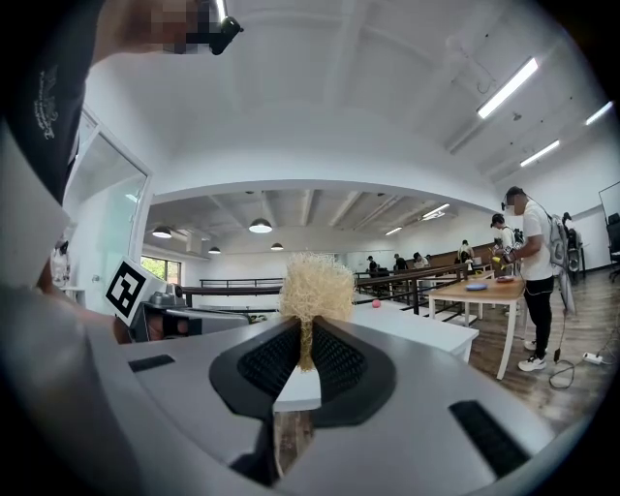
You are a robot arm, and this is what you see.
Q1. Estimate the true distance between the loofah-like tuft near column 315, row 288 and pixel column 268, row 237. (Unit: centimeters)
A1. 662.4 centimeters

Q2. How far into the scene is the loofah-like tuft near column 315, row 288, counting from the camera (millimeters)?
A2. 108 millimeters

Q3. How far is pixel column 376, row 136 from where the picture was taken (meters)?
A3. 1.978 meters

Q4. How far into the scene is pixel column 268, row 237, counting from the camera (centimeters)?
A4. 646.2 centimeters

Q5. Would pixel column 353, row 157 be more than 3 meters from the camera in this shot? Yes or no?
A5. no

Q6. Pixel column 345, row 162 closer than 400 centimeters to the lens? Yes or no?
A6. yes

